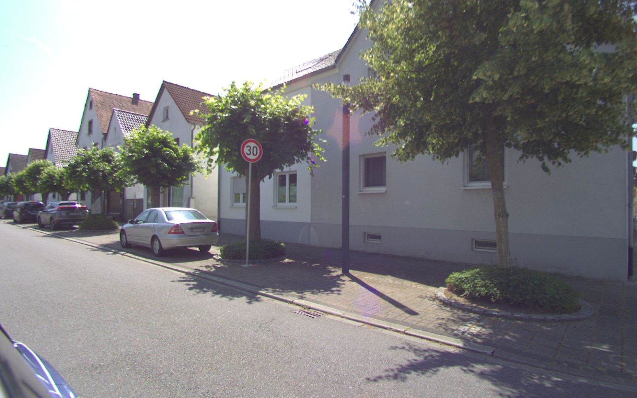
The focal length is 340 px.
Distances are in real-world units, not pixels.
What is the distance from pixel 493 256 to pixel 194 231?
8.16m

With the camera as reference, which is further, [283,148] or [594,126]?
[283,148]

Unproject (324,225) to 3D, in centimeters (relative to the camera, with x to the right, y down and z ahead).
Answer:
(21, 95, 1244)

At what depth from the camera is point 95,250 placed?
37.3ft

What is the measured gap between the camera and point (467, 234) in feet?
29.9

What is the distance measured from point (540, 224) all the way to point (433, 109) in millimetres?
5170

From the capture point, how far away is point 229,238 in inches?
592

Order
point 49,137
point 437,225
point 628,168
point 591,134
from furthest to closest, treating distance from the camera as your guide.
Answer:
1. point 49,137
2. point 437,225
3. point 628,168
4. point 591,134

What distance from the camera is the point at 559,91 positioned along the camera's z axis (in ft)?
13.0

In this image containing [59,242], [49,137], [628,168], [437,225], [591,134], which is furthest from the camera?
[49,137]

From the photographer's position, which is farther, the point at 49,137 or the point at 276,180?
the point at 49,137

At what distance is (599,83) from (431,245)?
6.62 m

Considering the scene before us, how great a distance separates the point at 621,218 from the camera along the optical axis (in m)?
7.10

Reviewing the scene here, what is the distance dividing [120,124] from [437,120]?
28552mm

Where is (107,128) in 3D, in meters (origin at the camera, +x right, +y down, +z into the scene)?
(-18.46, -5.99, 29.89)

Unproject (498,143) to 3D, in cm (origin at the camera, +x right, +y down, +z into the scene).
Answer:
(301, -90, 576)

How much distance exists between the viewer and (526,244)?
8.21 metres

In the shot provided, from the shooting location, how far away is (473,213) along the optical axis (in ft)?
29.6

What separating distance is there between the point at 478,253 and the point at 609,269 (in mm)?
2598

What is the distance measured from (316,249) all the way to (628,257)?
7965 mm

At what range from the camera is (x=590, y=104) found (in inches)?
168

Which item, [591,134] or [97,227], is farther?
[97,227]

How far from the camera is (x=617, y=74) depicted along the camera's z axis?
129 inches
